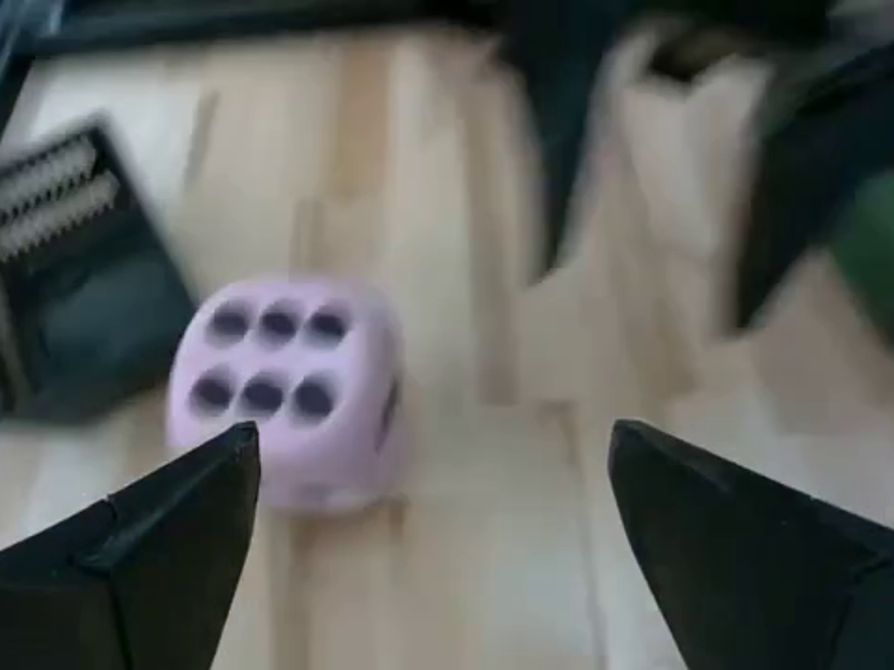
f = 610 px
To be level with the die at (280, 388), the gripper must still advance 0.103 metres.
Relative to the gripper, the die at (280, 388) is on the left.
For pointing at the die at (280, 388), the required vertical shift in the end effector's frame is down.
